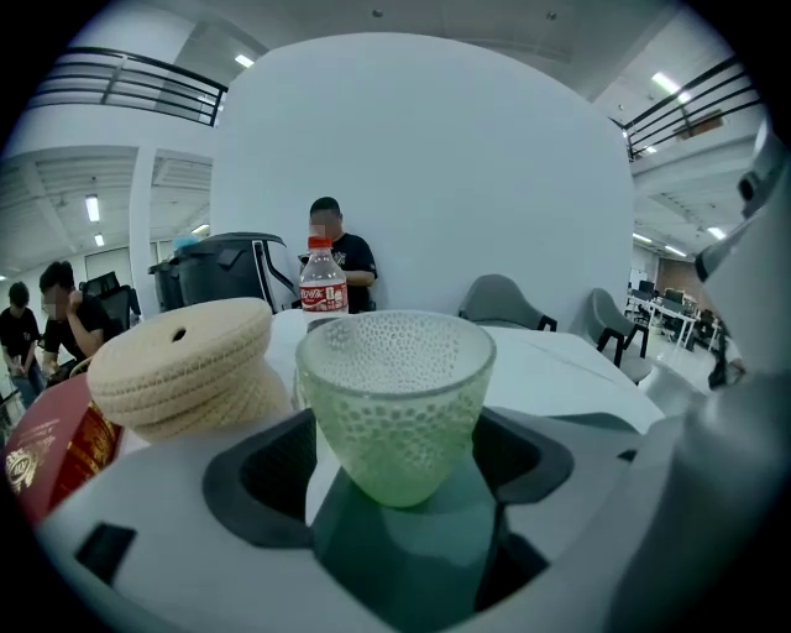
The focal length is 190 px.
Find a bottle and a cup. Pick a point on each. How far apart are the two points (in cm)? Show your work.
Bottle: pixel (323, 280), depth ~ 20.9 cm
Cup: pixel (397, 378), depth ~ 12.6 cm
Offset across the image ~ 12.3 cm
Depth offset = 20.9 - 12.6 = 8.3 cm
Total distance = sqrt(offset across the image**2 + depth offset**2) = sqrt(12.3**2 + 8.3**2) = 14.8 cm
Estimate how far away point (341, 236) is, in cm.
106.0
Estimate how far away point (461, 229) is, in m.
1.00
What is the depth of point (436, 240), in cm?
105.8
